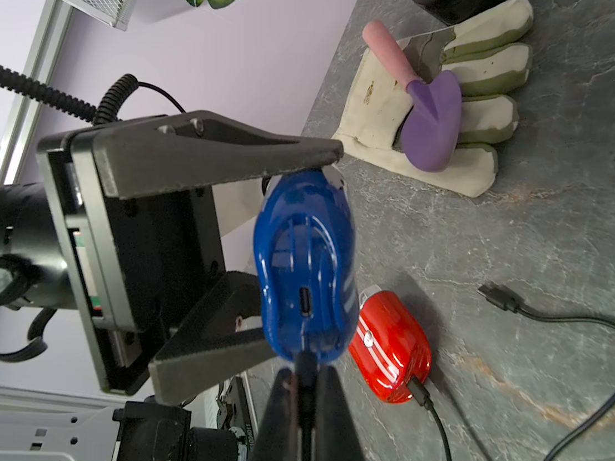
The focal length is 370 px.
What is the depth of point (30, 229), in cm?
15.2
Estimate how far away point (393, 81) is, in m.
0.402
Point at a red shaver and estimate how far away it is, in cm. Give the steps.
Pixel: (388, 347)
Opposite edges: (356, 364), (419, 325)
Span in the image = √((419 - 356)² + (364 - 325)²) = 74 px
Real span ≈ 5.3 cm
Distance from the camera = focal length · real span / span in the image = 370 · 5.3 / 74 = 26.5 cm
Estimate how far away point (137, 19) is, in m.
0.548
